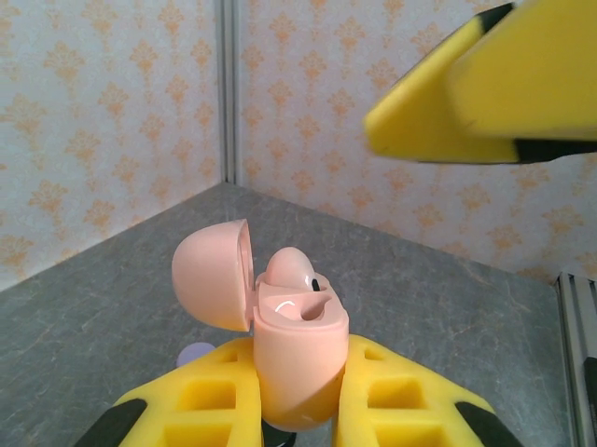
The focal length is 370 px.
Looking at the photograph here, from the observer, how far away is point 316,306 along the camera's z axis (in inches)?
3.32

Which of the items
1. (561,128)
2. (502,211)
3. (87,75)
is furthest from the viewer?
(502,211)

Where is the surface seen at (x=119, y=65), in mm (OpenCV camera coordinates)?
(-287, -262, 600)

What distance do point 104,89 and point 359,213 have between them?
53.3cm

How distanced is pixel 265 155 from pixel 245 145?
0.057 metres

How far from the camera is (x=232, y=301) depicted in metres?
0.069

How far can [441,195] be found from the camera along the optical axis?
0.696 meters

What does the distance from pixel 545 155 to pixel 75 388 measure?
46.5 centimetres

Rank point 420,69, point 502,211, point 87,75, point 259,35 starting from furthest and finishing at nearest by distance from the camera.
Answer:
point 259,35, point 502,211, point 87,75, point 420,69

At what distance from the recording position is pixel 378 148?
0.133 metres

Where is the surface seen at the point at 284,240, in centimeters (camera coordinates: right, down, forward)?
(-1.8, 3.0, 67.7)

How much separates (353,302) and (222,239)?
49.3cm

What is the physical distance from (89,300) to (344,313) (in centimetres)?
53.2

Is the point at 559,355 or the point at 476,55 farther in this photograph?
the point at 559,355

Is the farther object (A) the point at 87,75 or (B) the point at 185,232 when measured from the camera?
(B) the point at 185,232

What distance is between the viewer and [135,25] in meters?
0.601

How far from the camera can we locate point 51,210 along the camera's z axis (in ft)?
1.876

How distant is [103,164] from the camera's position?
2.058 ft

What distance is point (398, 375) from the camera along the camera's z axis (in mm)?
67

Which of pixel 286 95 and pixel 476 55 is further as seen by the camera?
pixel 286 95

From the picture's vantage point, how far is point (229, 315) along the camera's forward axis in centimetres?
7.1

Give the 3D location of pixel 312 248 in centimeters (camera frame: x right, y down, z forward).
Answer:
(3.4, 4.3, 66.2)

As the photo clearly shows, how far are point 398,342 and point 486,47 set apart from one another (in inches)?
18.27
